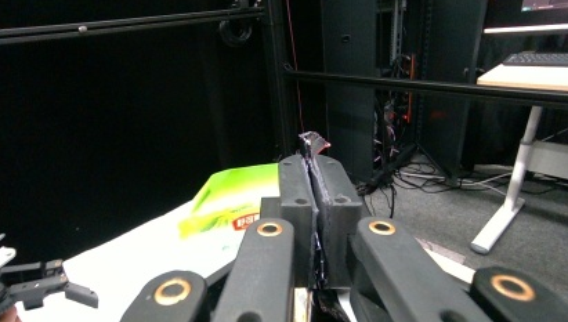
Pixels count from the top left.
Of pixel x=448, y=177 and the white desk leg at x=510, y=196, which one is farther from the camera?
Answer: pixel x=448, y=177
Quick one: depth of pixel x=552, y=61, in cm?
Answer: ~106.0 centimeters
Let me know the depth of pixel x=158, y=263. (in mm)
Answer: ~472 millimeters
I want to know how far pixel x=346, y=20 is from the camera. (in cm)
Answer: ~144.2 centimeters
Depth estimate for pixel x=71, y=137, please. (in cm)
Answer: ~104.0 centimeters
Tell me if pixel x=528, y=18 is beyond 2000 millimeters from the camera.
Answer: no
